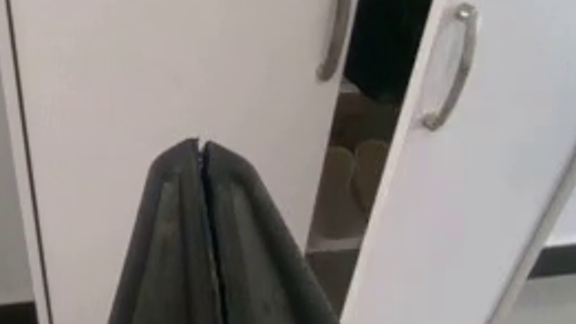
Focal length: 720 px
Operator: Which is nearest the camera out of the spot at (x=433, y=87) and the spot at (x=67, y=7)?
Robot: The spot at (x=67, y=7)
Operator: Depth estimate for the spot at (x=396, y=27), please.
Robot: Roughly 76.6 cm
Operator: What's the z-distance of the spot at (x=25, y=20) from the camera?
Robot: Roughly 48.0 cm
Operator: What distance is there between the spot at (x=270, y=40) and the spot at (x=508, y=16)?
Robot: Roughly 19.3 cm
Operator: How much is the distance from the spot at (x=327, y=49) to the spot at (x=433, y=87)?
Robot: Roughly 11.1 cm
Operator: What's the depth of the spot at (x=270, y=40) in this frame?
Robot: Roughly 56.3 cm
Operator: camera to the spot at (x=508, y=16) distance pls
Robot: Roughly 61.9 cm
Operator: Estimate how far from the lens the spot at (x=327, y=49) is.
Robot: Roughly 58.4 cm
